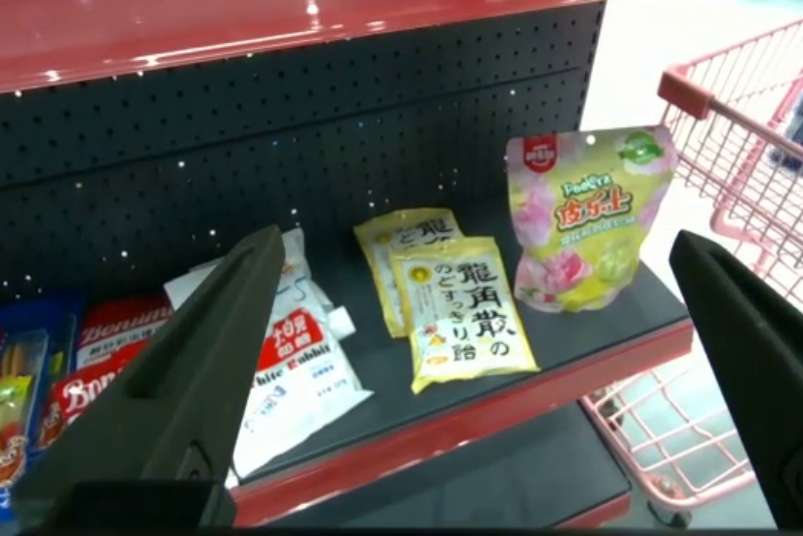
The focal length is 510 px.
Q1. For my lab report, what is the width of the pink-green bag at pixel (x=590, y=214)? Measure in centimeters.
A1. Around 15.7 cm

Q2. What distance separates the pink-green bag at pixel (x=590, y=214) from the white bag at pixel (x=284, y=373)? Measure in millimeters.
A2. Around 345 mm

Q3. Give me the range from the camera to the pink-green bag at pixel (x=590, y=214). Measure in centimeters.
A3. Around 51.7 cm

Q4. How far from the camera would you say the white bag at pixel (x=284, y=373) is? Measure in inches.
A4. Around 19.3 in

